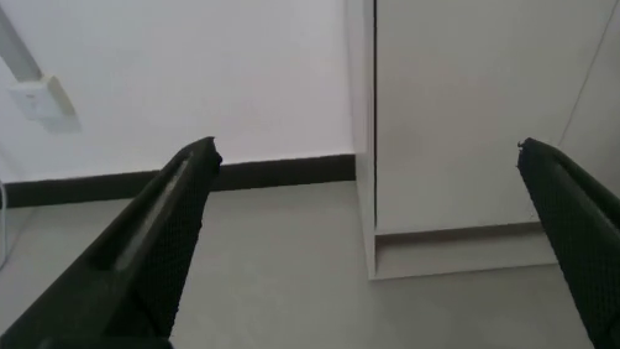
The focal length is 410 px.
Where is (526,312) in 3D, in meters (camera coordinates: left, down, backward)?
(-0.350, 0.223, -0.631)

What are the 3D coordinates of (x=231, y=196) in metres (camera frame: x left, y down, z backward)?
(0.165, 0.046, -0.869)

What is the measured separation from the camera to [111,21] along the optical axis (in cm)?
66.1

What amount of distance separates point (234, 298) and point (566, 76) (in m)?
0.596

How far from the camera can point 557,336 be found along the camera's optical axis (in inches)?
23.59

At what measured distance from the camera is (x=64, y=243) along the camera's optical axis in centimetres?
83.9

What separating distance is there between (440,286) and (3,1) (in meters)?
0.831

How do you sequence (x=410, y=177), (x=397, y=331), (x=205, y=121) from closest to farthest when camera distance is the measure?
1. (x=410, y=177)
2. (x=397, y=331)
3. (x=205, y=121)

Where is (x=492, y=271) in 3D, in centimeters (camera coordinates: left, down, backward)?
(-31.9, 17.0, -69.0)

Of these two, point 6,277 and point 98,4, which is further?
point 6,277

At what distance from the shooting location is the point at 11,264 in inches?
32.25

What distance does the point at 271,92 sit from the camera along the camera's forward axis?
0.744 meters

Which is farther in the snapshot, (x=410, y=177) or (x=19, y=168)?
(x=19, y=168)

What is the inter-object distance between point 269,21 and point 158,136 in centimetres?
32.5

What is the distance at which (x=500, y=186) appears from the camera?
1.764ft

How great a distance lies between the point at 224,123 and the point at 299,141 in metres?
0.150

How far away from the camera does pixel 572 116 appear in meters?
0.462

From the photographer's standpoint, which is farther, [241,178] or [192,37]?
[241,178]

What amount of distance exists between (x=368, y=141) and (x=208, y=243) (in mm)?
446

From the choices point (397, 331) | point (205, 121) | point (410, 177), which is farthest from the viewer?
point (205, 121)

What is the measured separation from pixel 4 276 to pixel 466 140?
2.831 ft

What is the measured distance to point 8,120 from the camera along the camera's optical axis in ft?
2.567

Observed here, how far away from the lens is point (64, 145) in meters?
0.820
